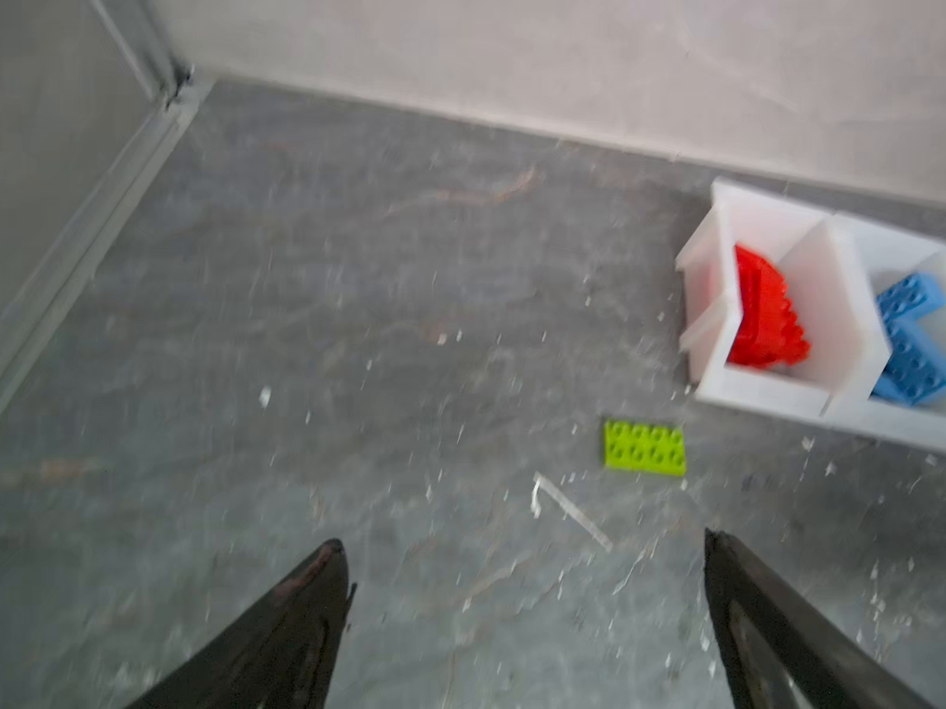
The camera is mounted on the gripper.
(1) How long do you think the lime green lego near [641, 446] is? Give it in mm. Leave out the unit.
Solution: 64
(2) Compute the depth of the lime green lego near [641, 446] in camera coordinates. Give it in mm. Leave out the unit.
Solution: 304
